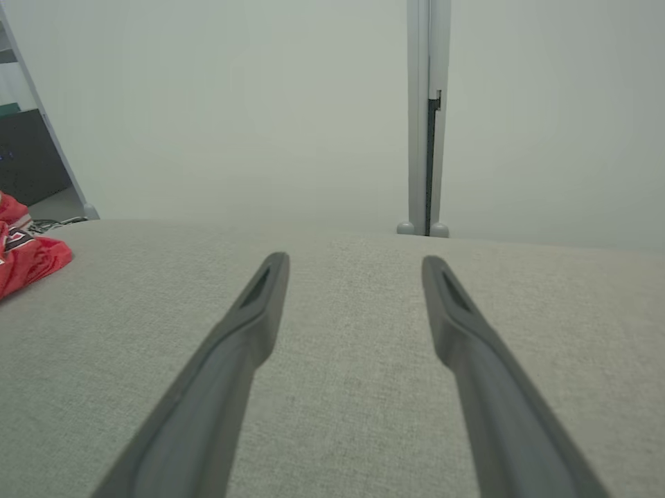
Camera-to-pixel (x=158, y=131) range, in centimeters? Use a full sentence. The depth of pixel (x=158, y=131) is 85.3 cm.
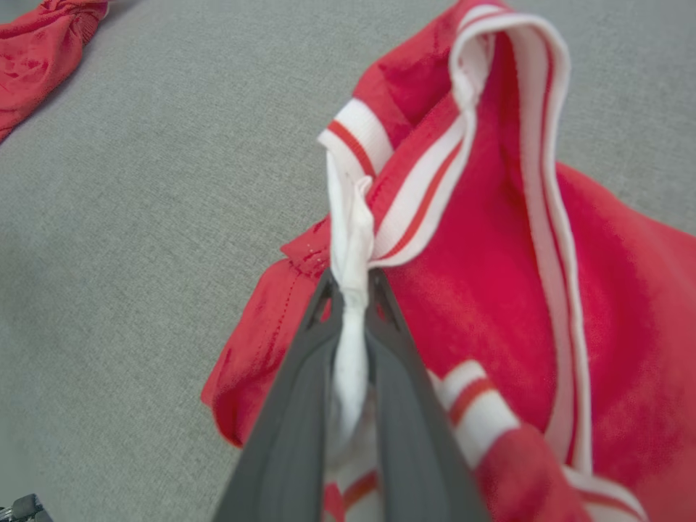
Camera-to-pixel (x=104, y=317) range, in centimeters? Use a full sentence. The depth of pixel (x=104, y=317) is 20.2 cm.
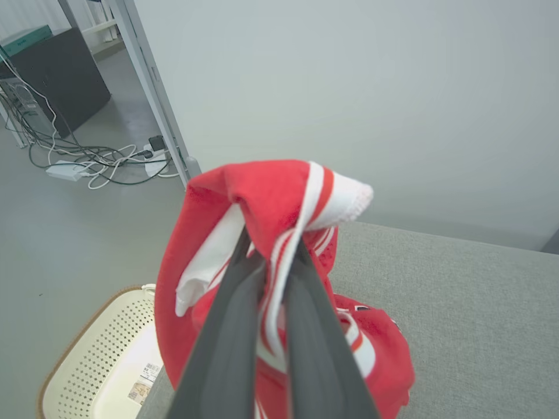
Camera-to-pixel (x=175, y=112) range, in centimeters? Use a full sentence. The depth of pixel (x=175, y=112) is 78.7 cm.
